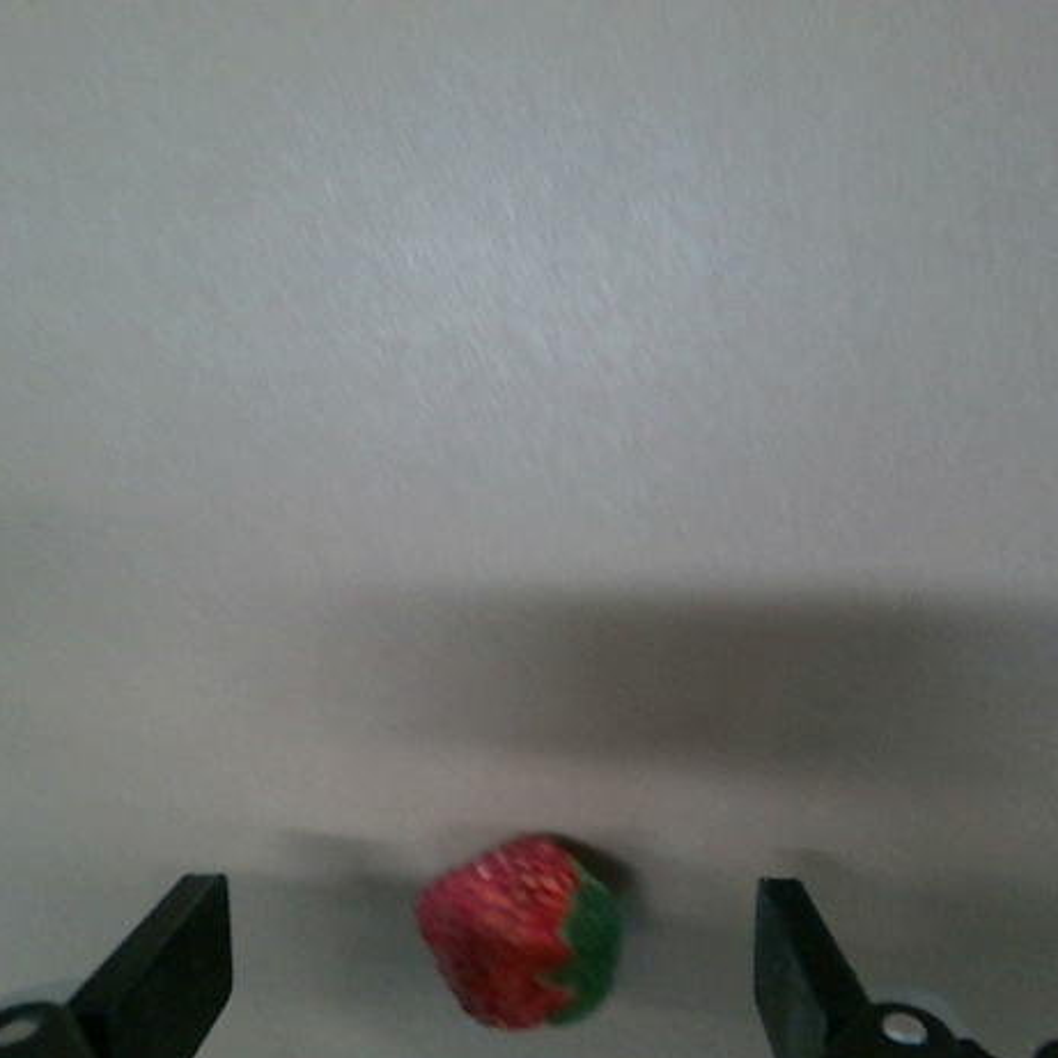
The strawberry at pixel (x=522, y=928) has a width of 3.4 centimeters.
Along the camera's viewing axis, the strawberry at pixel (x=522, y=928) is 15.8 centimeters out.
